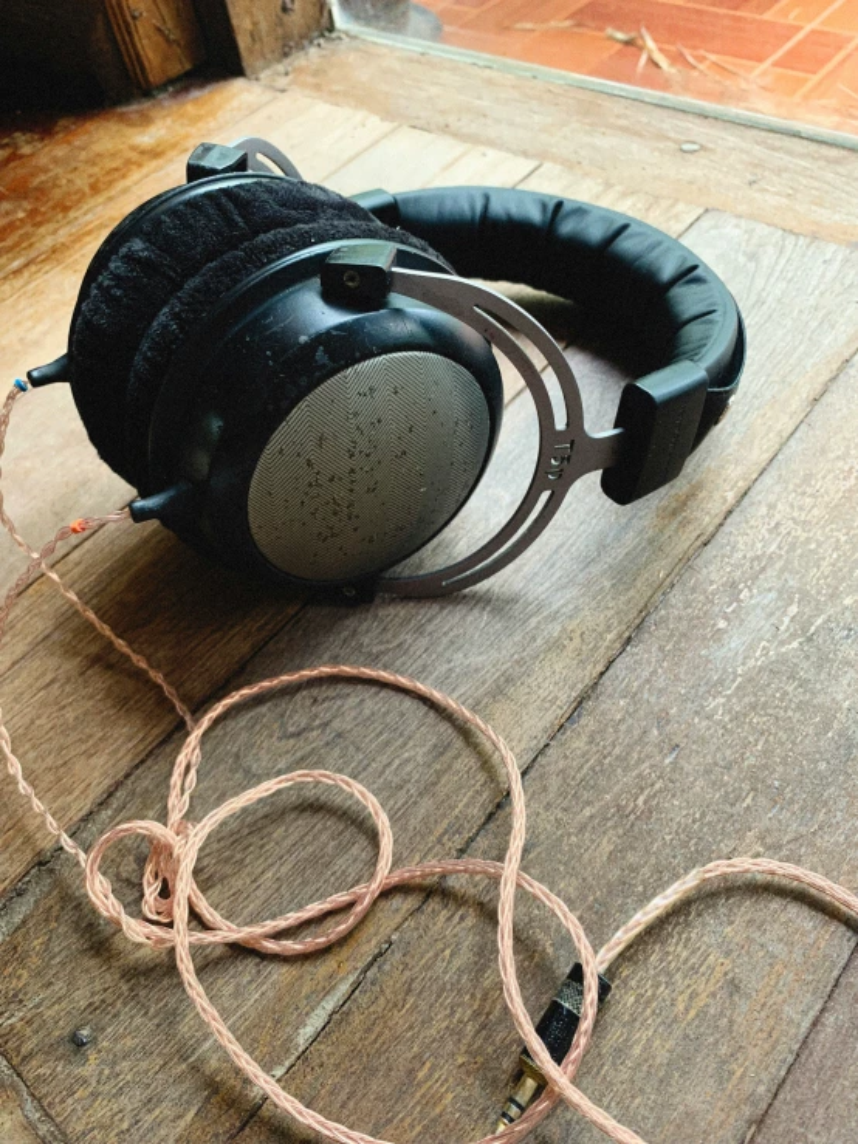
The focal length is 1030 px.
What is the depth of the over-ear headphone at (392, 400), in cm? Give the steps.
Edge pixels: (76, 297), (717, 423)
Physical size across the view ≈ 15.7 cm
Size in the image = √((717 - 76)² + (423 - 297)²) = 653 px
Depth = focal length · physical size / size in the image = 1030 · 15.7 / 653 = 24.8 cm
